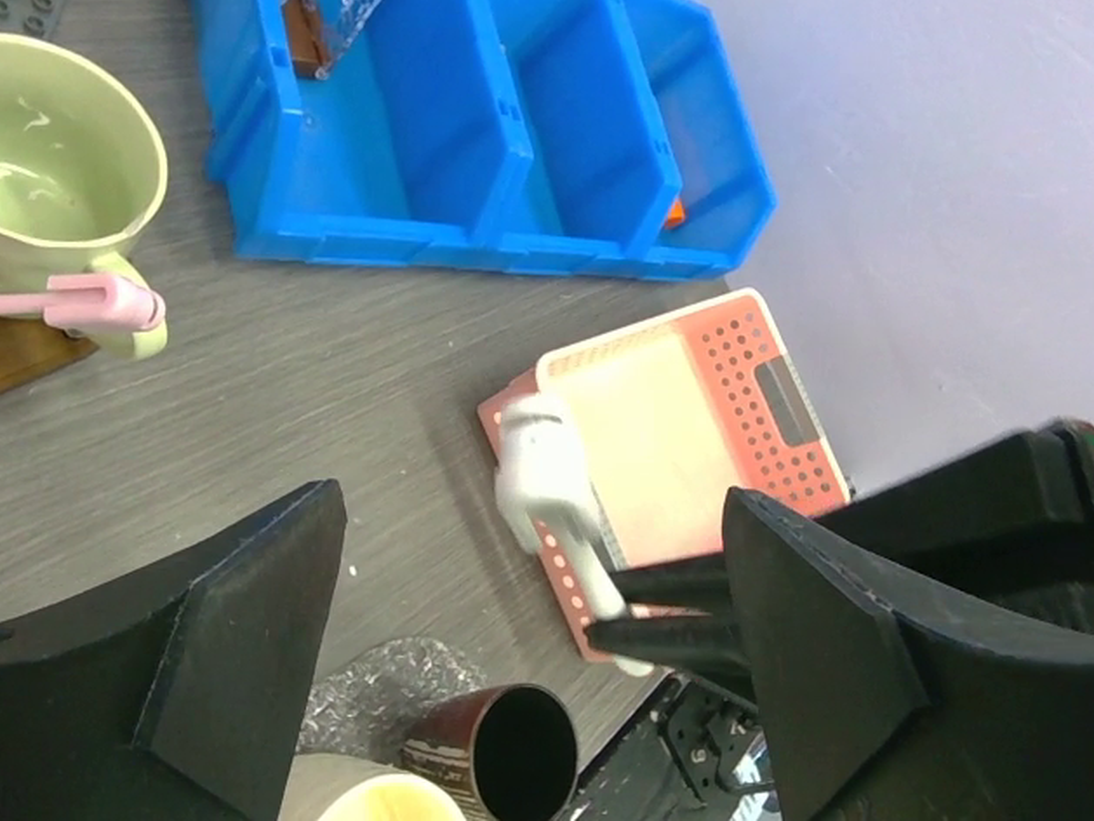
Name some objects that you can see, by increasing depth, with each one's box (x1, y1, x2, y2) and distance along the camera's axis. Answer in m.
- dark brown cup: [400, 685, 577, 821]; 0.400 m
- clear plastic packaging: [297, 637, 487, 765]; 0.409 m
- pink plastic basket: [478, 290, 849, 661]; 0.661 m

